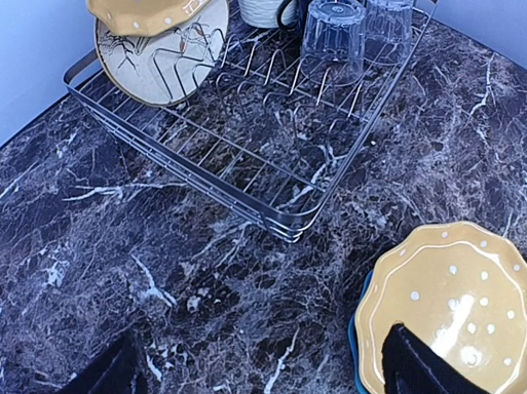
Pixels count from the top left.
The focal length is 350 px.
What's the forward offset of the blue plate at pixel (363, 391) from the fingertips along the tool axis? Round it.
7 cm forward.
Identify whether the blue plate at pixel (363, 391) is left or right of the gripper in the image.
Right, as far as I can tell.
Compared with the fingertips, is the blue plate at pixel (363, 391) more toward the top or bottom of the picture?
The blue plate at pixel (363, 391) is nearer the bottom of the picture than the fingertips.
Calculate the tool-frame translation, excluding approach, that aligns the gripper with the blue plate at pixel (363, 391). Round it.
Move 8 cm right and 17 cm down.
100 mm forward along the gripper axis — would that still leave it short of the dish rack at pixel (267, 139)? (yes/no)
Yes.
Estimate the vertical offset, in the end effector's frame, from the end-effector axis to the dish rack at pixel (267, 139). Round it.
Shift 6 cm down.
